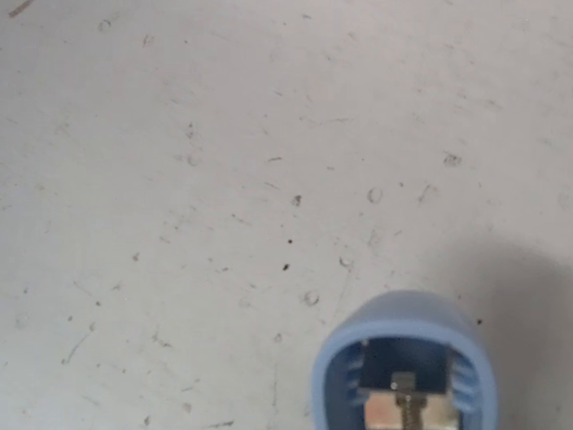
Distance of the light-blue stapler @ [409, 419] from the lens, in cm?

8.6 cm

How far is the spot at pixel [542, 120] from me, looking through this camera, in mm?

132 mm

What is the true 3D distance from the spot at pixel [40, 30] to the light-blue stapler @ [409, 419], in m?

0.156 m

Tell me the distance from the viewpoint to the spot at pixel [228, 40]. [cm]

16.8 cm

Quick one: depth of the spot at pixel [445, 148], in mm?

138 mm

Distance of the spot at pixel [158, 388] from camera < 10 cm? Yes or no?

no

